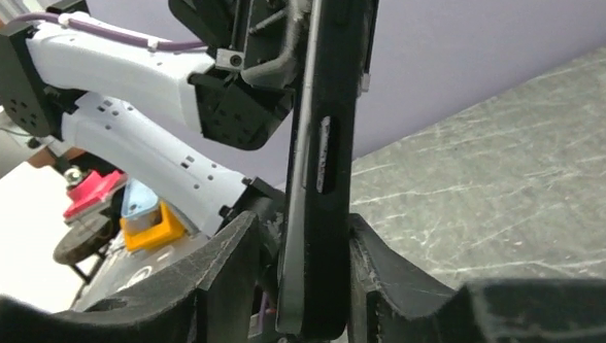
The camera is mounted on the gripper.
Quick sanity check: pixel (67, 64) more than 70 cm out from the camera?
no
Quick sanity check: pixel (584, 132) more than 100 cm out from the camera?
no
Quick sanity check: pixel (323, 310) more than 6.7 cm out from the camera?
yes
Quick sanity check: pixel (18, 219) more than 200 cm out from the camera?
yes
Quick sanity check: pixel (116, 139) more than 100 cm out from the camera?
no
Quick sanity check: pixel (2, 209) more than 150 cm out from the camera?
yes
